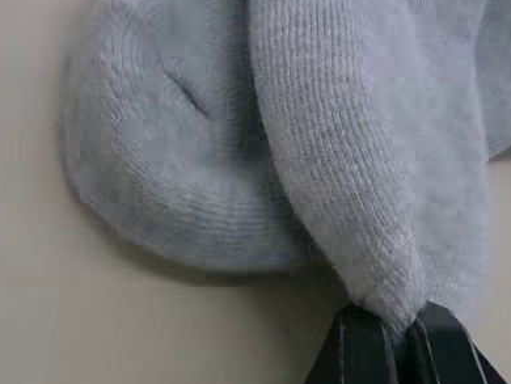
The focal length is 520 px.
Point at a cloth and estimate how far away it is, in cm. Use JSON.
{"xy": [367, 63], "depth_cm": 9.2}
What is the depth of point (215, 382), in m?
0.090
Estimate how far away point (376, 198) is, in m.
0.081
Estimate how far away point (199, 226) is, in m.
0.081
